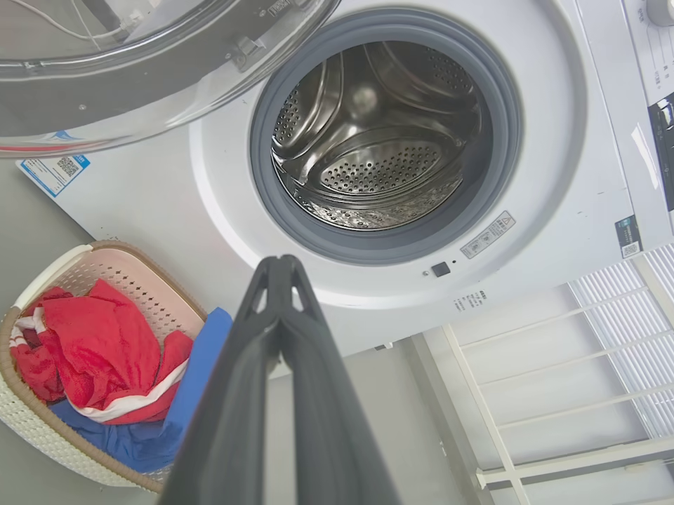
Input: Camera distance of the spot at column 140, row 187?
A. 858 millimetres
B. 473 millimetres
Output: B
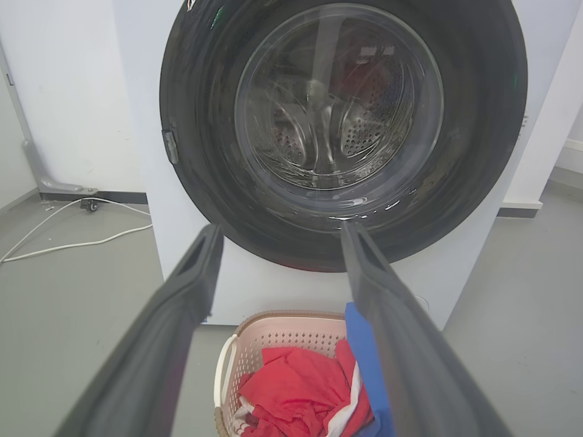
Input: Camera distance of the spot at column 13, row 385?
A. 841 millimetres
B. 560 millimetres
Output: B
